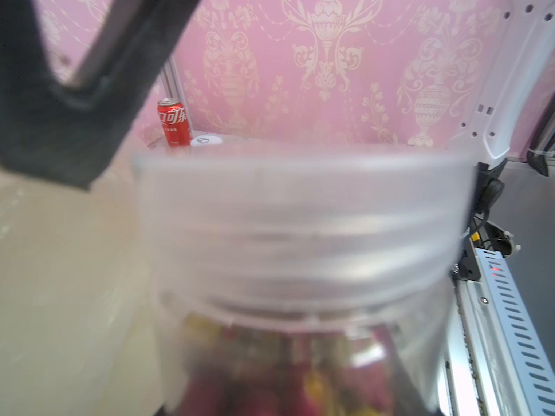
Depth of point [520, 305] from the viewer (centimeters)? 31.8 centimeters
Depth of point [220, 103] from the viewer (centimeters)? 79.9 centimeters
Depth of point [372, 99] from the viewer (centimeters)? 63.3 centimeters
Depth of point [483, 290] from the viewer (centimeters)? 33.9 centimeters
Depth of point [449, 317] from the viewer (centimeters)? 32.0 centimeters
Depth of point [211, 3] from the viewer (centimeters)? 64.0 centimeters
